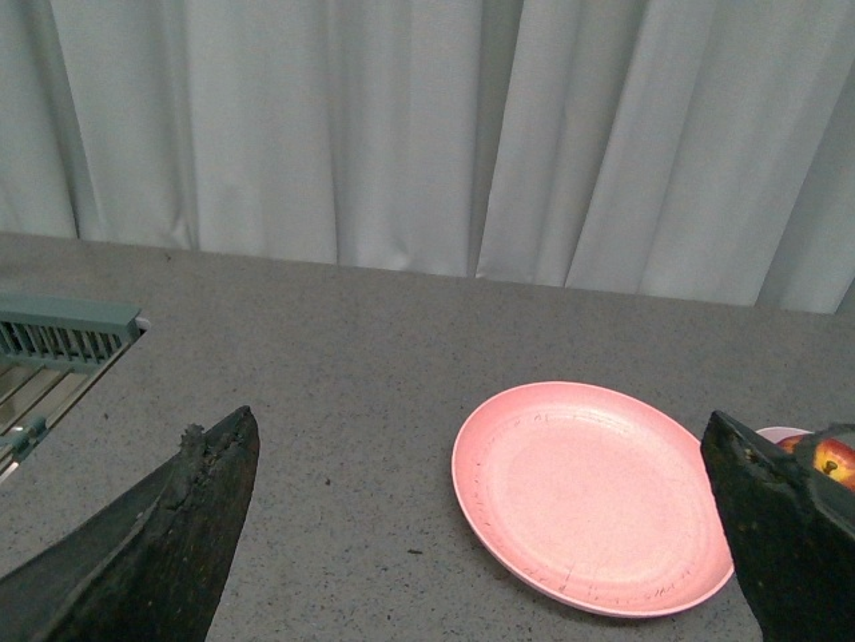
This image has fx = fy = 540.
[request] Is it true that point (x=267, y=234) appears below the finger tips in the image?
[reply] No.
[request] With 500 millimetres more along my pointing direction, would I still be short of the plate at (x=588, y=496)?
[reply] no
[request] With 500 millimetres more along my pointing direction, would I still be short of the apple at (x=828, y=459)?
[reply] no
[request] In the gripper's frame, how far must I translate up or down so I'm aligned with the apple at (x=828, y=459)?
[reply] The up/down offset of the apple at (x=828, y=459) from the tool axis, in the gripper's own frame, is 218 millimetres down.
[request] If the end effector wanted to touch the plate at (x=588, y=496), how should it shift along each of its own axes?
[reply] The TCP reaches the plate at (x=588, y=496) after a tool-frame translation of 123 millimetres right, 269 millimetres down and 229 millimetres forward.
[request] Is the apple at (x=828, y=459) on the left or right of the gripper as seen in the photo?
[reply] Horizontally, the apple at (x=828, y=459) is offset from the gripper to the right.
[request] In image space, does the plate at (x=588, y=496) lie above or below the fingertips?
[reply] The plate at (x=588, y=496) appears below the fingertips in the photo.
